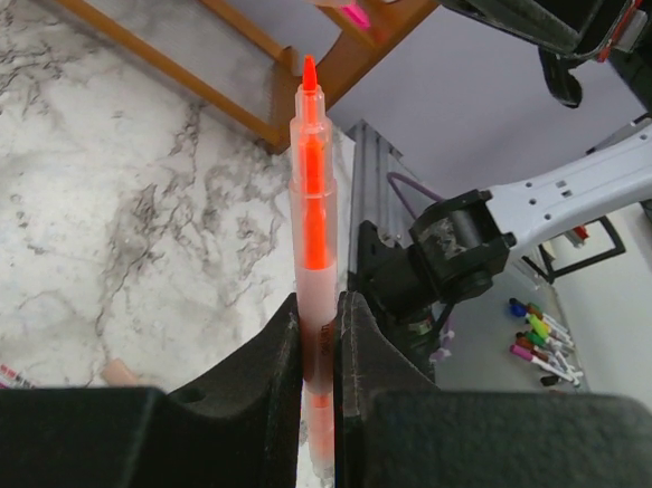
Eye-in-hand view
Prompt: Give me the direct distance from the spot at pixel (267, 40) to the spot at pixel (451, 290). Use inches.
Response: 15.2

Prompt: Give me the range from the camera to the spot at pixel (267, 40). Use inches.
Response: 23.8

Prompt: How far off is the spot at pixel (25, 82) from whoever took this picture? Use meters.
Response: 0.347

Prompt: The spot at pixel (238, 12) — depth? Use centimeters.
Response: 58.7

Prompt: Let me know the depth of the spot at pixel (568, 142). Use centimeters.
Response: 71.3

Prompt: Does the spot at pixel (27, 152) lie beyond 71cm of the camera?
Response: no

